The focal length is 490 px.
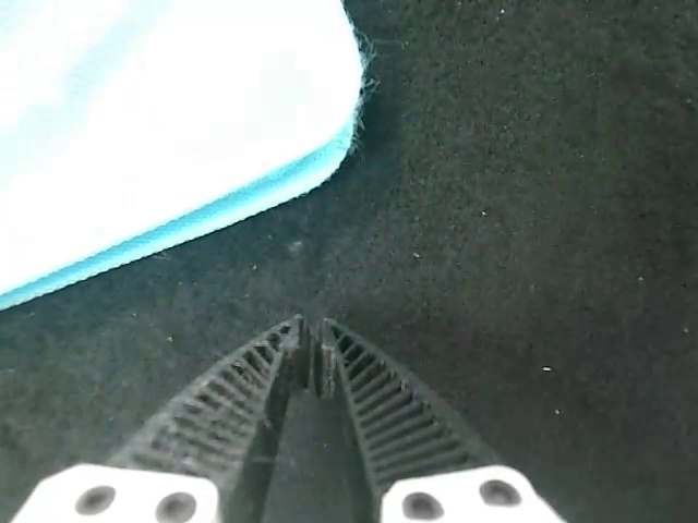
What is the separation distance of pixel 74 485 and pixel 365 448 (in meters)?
0.05

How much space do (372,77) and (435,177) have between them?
4.0 centimetres

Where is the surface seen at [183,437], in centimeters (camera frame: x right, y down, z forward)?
(-2.9, 3.4, 9.2)

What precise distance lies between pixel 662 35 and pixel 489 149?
63 mm

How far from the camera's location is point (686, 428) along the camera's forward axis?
15.5cm

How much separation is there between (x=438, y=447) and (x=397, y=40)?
0.13m

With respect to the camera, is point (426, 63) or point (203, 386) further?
point (426, 63)

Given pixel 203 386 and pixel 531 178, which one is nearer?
pixel 203 386

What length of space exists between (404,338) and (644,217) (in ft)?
0.28

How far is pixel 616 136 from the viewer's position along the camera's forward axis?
156 millimetres

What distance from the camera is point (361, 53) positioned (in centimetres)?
16.9

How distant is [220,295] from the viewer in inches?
6.71

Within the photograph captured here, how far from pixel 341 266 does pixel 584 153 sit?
8.7cm

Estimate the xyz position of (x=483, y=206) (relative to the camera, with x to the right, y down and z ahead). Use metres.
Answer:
(0.046, -0.016, 0.164)

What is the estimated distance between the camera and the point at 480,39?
0.546ft

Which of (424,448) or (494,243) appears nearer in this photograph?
(424,448)

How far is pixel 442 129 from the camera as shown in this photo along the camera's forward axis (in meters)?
0.17

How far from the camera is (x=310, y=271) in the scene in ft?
0.55

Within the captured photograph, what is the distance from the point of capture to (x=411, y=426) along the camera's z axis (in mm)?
95

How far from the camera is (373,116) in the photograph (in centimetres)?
16.8

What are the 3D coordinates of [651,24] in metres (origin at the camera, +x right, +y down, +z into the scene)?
(0.097, -0.073, 0.156)
